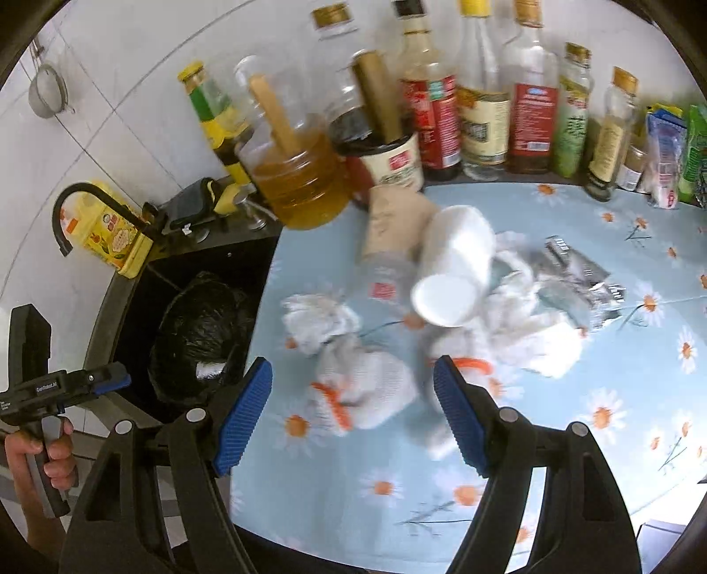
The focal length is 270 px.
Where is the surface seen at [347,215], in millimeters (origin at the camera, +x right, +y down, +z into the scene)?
(-4, -103, 350)

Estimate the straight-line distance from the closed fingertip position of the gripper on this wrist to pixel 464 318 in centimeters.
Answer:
11.0

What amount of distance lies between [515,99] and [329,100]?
0.216 metres

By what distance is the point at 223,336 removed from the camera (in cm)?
54.6

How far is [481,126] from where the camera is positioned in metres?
0.237

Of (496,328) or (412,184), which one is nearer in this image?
(496,328)

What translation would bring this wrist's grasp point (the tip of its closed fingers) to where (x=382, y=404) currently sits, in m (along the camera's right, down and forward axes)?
(0.024, 0.052, 0.073)

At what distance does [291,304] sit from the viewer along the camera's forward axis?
240 mm

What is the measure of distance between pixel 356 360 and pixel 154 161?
557 mm

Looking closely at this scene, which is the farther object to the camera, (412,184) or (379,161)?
(412,184)

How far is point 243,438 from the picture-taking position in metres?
0.077

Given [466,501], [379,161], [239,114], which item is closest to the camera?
[466,501]

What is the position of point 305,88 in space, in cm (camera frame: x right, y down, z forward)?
(-4.8, -21.6, 22.5)

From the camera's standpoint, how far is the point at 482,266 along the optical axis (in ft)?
0.670

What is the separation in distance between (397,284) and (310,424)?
16.8 centimetres

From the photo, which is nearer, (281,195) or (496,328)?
(496,328)

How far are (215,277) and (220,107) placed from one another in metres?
0.317

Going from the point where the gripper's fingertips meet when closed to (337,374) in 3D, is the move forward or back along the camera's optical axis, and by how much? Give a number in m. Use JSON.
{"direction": "forward", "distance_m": 0.074}

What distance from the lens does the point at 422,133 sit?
10.76 inches

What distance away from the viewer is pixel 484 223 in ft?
0.698

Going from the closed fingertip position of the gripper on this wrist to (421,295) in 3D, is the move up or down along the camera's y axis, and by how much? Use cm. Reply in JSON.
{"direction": "up", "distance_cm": 3.5}

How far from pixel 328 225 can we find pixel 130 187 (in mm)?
549

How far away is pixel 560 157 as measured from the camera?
0.253 metres

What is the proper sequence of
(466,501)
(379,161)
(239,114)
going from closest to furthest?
(466,501) < (379,161) < (239,114)

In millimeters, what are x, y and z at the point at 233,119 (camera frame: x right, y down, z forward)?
(-156, -233, 284)

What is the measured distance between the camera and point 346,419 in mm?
192

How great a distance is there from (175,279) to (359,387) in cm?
55.5
